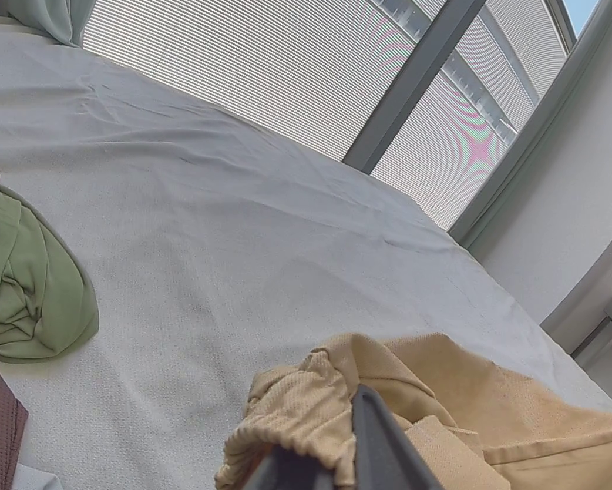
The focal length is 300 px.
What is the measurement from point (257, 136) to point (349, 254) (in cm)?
57.2

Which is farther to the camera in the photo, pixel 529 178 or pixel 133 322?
pixel 529 178

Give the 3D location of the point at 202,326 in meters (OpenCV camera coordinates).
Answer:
(-0.091, 0.071, 0.258)

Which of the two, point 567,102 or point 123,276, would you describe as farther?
point 567,102

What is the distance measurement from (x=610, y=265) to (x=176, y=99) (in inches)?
111.08

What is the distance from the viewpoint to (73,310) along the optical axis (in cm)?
18.1

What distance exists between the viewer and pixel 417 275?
0.643 metres

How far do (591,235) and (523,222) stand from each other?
449 mm

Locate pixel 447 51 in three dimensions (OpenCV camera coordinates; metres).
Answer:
(0.648, -0.908, 1.167)

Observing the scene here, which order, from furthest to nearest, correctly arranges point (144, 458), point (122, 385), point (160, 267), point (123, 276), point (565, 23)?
point (565, 23), point (160, 267), point (123, 276), point (122, 385), point (144, 458)

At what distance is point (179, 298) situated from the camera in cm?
26.9

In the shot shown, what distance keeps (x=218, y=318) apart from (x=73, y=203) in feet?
0.638

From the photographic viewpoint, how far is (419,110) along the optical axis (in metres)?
1.365

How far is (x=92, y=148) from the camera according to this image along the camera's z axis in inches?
14.07

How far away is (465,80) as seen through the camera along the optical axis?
134.0 centimetres

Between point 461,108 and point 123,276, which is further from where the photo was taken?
point 461,108

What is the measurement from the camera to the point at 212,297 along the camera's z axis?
0.292 metres

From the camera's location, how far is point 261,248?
0.408 meters

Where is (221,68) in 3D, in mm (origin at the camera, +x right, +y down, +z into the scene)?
(-328, -656, 1024)

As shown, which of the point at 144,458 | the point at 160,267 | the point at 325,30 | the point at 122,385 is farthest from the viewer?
the point at 325,30

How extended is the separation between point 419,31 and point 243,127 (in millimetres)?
1032

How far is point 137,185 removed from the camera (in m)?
0.362

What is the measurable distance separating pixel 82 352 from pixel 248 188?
0.407m
